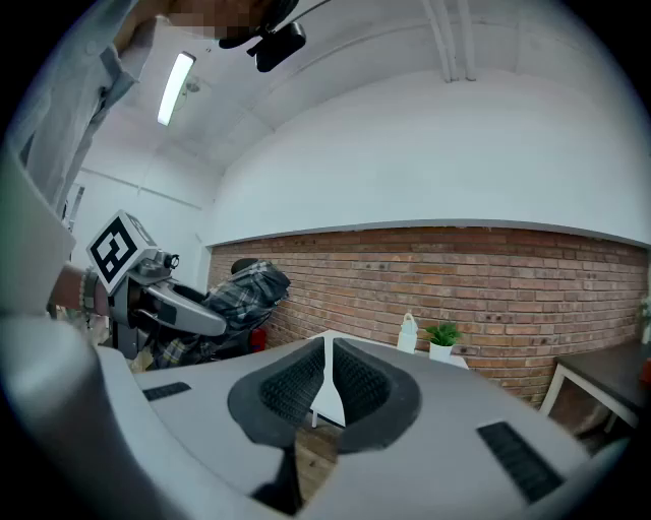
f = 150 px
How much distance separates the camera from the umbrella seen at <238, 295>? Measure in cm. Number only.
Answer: 18.5
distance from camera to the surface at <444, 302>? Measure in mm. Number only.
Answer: 725
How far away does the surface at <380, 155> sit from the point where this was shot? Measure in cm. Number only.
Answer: 93.4
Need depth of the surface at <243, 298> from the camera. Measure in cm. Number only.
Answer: 18.6
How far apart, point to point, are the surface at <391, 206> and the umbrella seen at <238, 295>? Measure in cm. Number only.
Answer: 90.9
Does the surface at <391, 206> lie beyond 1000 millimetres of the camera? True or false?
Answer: False
